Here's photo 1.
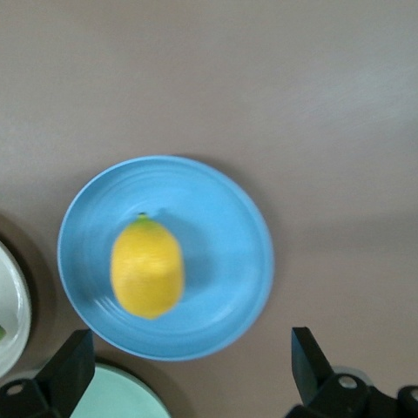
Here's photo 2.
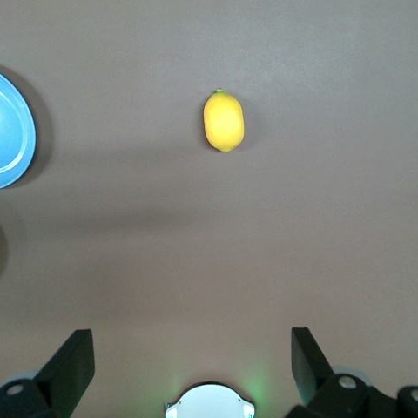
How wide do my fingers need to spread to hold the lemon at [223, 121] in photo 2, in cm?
6.0
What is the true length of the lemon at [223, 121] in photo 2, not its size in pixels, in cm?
8.7
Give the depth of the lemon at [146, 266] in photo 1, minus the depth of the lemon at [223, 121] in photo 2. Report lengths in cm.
-21.1
